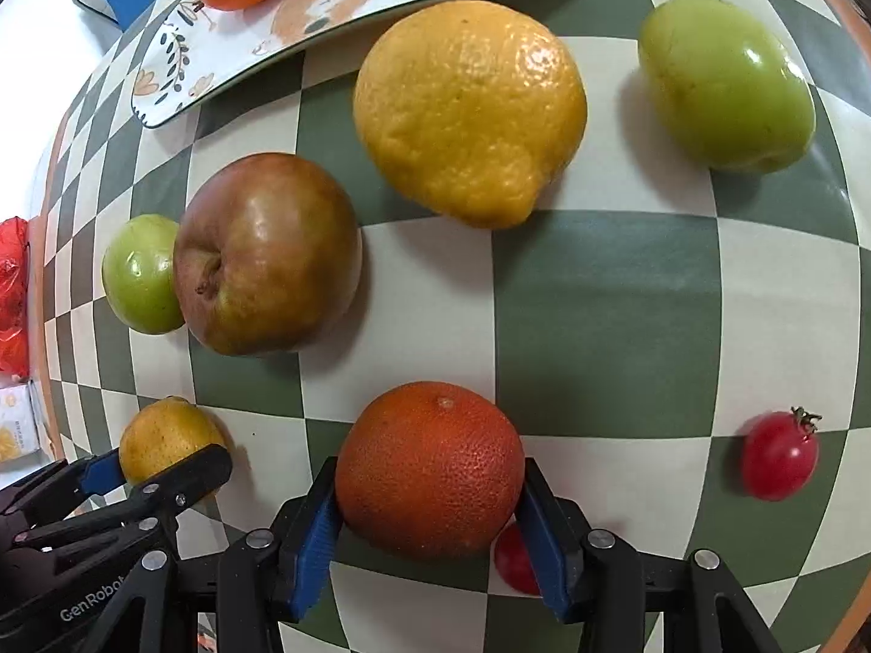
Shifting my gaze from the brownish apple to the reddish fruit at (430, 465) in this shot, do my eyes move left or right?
Right.

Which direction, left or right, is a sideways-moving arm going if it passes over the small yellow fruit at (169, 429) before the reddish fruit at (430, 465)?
Right.

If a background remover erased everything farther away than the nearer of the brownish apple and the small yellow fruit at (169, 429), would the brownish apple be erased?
No.

